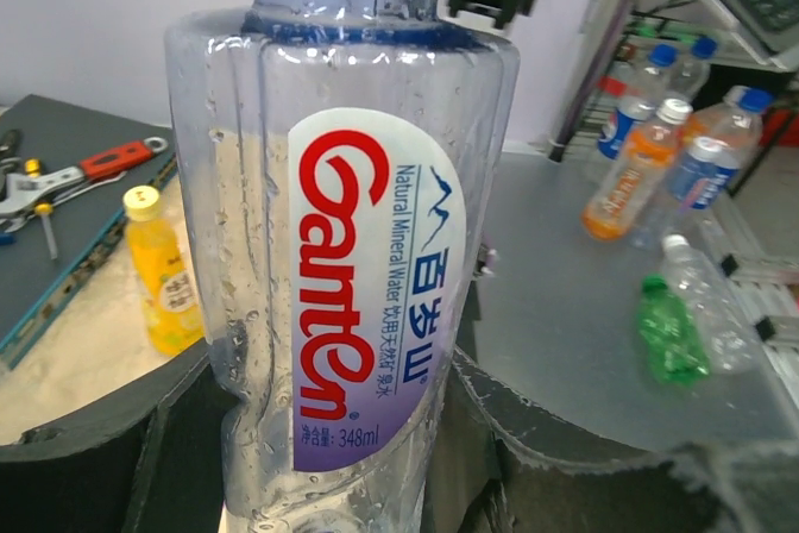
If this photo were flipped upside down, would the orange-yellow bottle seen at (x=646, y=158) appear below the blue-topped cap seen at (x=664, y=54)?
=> no
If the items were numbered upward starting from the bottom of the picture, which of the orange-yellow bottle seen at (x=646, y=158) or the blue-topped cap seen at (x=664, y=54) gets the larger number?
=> the blue-topped cap
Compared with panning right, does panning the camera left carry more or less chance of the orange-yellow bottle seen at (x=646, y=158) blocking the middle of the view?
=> less
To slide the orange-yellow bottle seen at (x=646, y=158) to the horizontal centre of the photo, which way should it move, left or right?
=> left
